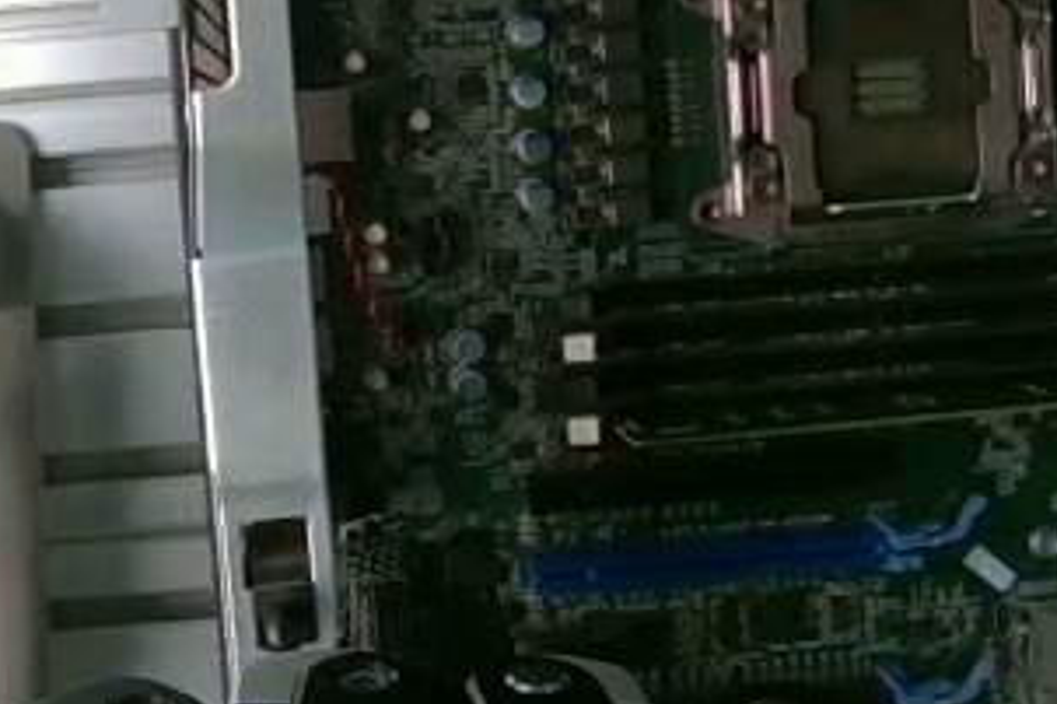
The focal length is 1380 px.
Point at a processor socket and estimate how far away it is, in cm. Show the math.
Pixel: (887, 71)
Edge pixels: (717, 100), (1052, 74)
Span in pixels = sqrt((1052 - 717)**2 + (100 - 74)**2) = 336 px
Actual span ~ 8.6 cm
Depth = focal length * actual span / span in pixels = 1380 * 8.6 / 336 = 35.3 cm
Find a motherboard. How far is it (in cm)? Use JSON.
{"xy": [873, 169], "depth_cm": 34.7}
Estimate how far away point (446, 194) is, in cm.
34.8
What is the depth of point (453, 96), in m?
0.347
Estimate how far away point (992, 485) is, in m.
0.354
